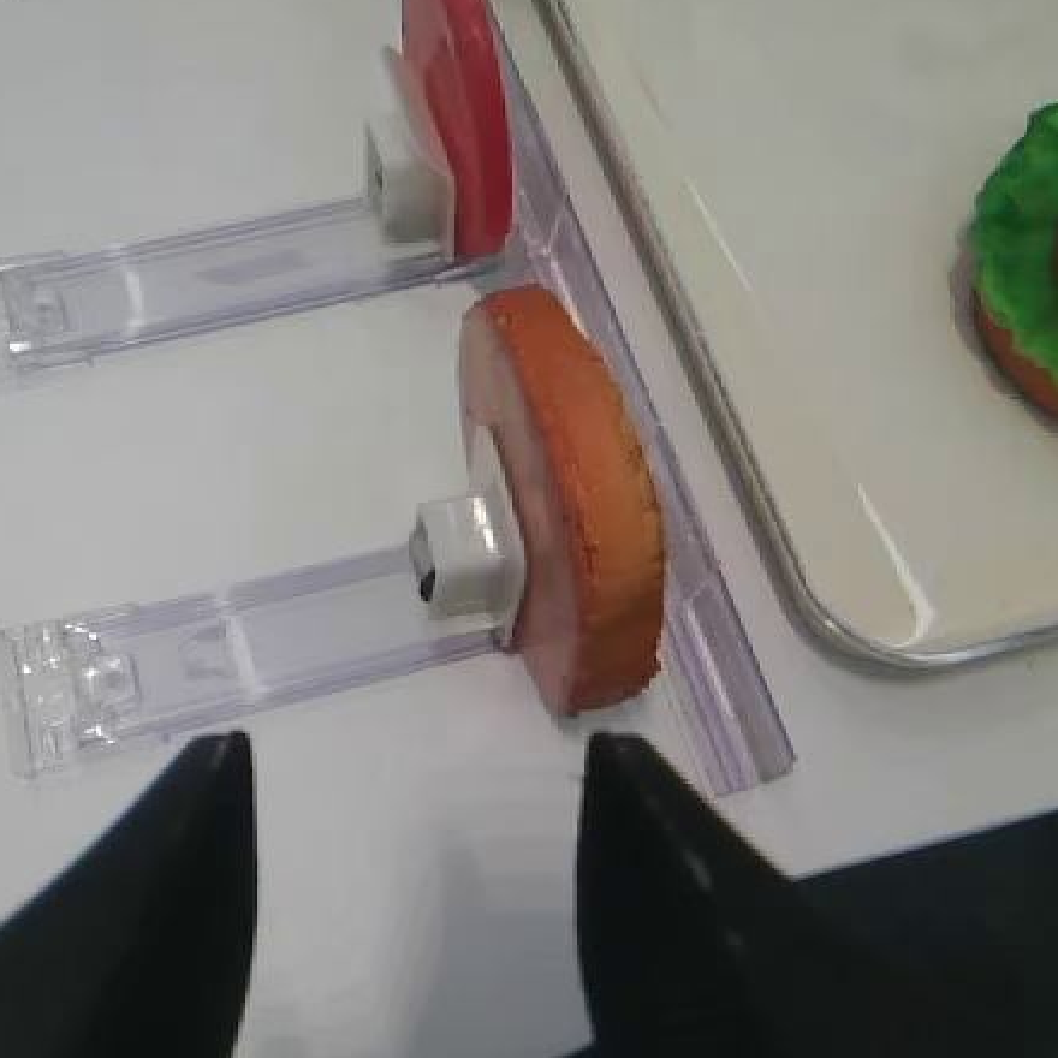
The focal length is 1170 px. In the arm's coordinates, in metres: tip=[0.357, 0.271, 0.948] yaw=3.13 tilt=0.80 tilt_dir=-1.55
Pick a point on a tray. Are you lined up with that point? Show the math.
Tray: at (801, 140)
Spot straight below the gripper: (433, 927)
Offset right in the image: about 0.119 m
Offset up in the image: about 0.232 m
Image right, in the arm's axes = (cos(yaw), sin(yaw)) = (cos(3.13), sin(3.13)) = (-1.000, 0.012)
Image up, in the arm's axes = (-sin(yaw), cos(yaw)) = (-0.012, -1.000)
Move = offset right * image right + offset up * image up = 0.119 * (-1.000, 0.012) + 0.232 * (-0.012, -1.000) = (-0.122, -0.231) m
Target = tip + move = (0.357, 0.271) + (-0.122, -0.231) = (0.235, 0.040) m
Distance to move = sqrt((-0.122)^2 + (-0.231)^2) = 0.261 m
Lined up (within 0.02 m)? 0.261 >= 0.02, so no
